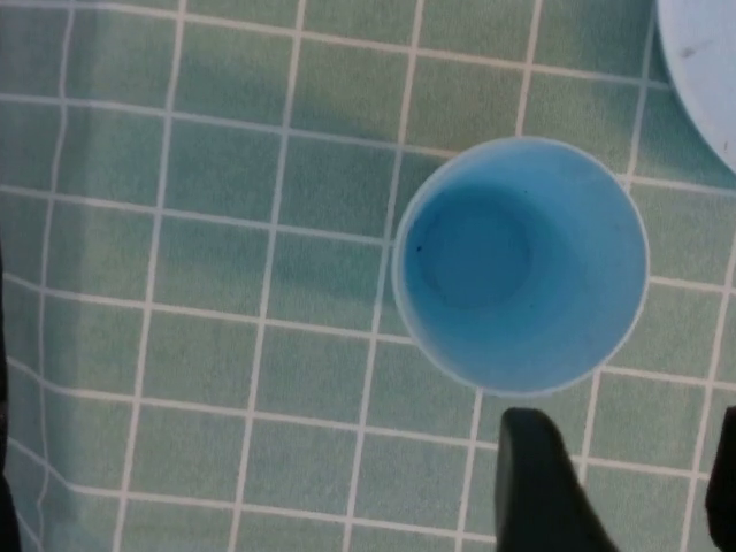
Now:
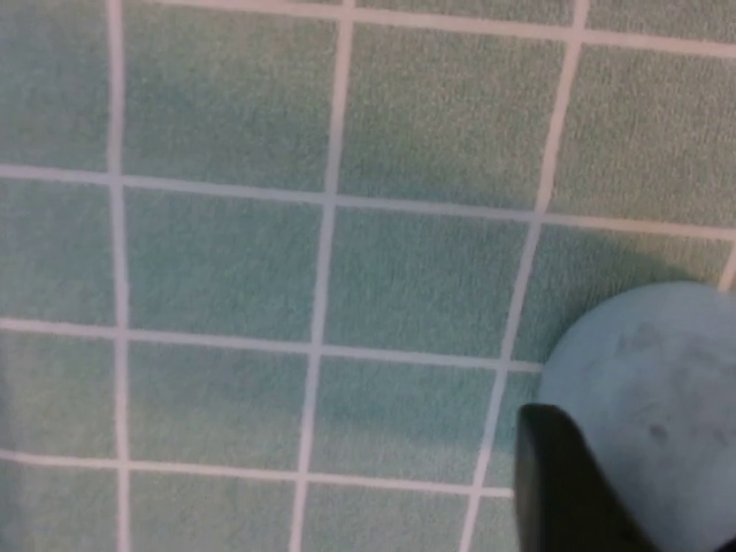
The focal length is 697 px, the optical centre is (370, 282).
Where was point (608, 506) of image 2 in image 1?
on the gripper
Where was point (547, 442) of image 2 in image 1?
on the gripper
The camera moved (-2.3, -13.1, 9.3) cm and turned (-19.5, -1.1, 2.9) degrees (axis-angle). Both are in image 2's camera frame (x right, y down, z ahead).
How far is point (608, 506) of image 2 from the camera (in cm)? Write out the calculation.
In image 1: it moves with the camera, so can't triangulate
Estimated depth ≈ 8.4 cm
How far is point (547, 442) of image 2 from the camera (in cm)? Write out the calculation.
In image 1: it moves with the camera, so can't triangulate
Estimated depth ≈ 10.0 cm
